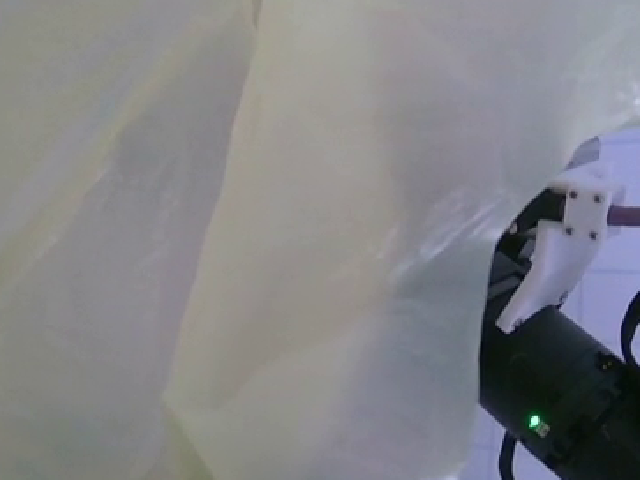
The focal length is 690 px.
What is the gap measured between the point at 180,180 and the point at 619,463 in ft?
0.693

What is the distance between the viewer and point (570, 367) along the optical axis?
0.956 feet

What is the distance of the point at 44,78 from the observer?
0.228 metres

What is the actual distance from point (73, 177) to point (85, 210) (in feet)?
0.043

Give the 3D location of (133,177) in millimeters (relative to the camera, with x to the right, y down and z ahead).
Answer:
(-74, -25, 270)

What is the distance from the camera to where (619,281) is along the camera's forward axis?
2.500 ft

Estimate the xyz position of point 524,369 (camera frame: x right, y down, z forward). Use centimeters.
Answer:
(8.6, 5.5, 29.6)

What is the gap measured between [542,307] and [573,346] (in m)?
0.023

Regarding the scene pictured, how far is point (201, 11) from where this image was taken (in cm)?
30.9

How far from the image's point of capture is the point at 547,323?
304 mm

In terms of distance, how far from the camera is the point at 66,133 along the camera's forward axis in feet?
0.777

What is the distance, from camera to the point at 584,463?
28.0 centimetres

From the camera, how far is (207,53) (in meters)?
0.314

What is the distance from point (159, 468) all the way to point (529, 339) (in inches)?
6.57

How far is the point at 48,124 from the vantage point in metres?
0.229

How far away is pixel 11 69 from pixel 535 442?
0.812 feet

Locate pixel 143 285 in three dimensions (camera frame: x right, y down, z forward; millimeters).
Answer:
(-72, 18, 276)
